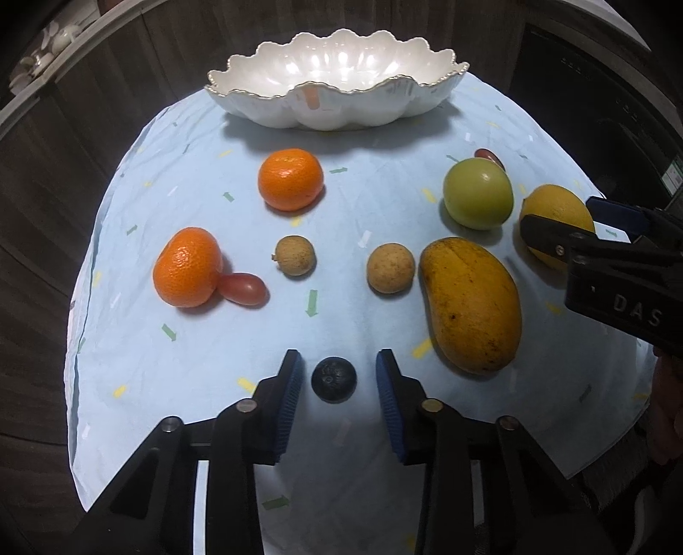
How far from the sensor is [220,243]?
0.163m

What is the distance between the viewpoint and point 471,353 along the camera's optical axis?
0.326 feet

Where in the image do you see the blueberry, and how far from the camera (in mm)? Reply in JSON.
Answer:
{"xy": [333, 379], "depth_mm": 112}

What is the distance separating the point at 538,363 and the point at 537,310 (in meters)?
0.034

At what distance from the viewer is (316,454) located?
0.105 metres

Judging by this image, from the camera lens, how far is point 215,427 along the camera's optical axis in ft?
0.212

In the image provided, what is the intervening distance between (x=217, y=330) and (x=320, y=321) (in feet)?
0.193

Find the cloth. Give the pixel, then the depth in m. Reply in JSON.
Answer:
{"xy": [205, 342], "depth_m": 0.133}

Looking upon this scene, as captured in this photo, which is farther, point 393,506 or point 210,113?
point 210,113

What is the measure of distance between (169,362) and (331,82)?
1.163ft

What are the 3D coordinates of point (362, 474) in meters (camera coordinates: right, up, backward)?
(0.011, -0.085, -0.100)

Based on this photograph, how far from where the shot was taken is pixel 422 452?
0.209 feet

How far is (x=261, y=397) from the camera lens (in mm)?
85

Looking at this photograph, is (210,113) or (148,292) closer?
(148,292)

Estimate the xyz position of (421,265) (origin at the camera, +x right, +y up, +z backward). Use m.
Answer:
(0.044, 0.013, -0.134)

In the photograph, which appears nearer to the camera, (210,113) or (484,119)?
(484,119)

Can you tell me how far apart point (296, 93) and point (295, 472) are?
0.224m

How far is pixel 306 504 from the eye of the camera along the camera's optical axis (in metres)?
0.093

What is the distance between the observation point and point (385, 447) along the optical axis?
10.5cm
